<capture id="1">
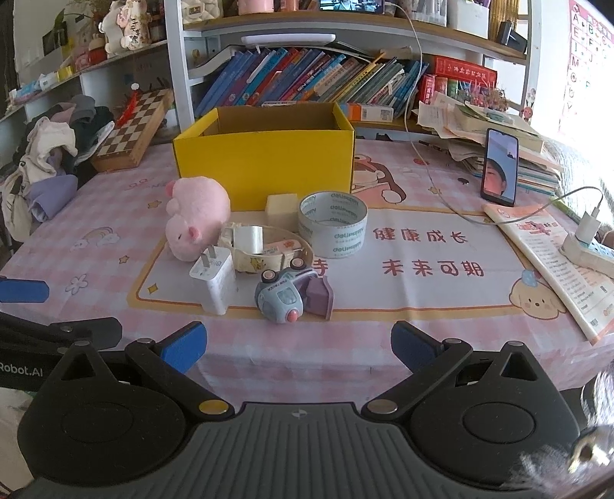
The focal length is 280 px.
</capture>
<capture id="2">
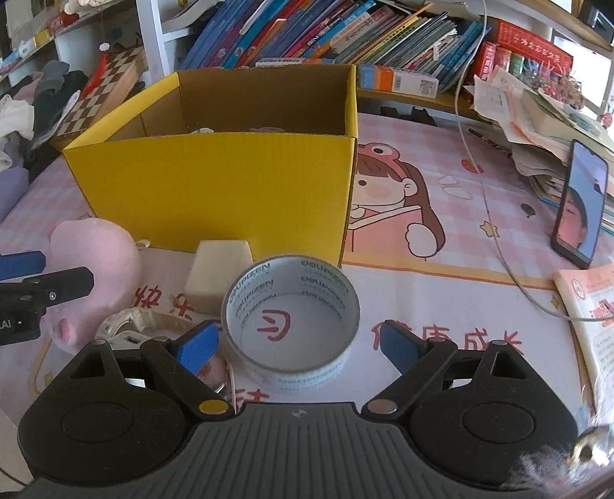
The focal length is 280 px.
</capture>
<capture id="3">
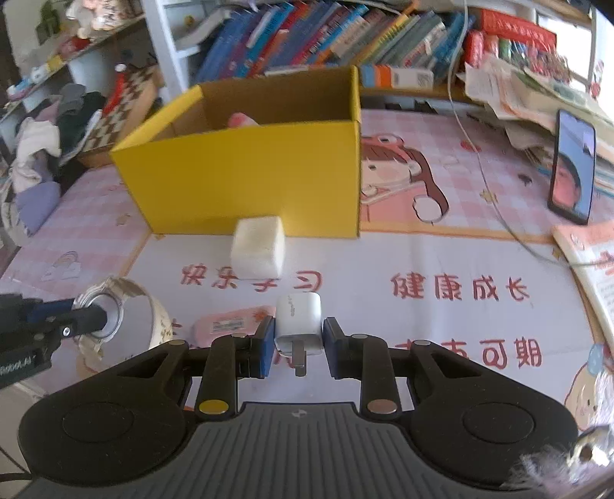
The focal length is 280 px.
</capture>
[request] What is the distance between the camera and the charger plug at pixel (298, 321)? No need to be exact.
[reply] 135 mm.
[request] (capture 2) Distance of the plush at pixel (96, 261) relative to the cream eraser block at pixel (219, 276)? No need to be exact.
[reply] 91 mm.
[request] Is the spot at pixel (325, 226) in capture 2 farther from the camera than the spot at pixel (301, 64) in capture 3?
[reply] No.
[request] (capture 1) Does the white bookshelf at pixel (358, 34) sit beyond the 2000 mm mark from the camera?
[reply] No.
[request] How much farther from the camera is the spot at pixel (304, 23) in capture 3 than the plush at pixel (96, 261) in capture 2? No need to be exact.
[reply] 285 mm.
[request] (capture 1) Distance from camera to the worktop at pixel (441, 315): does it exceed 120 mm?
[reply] Yes.
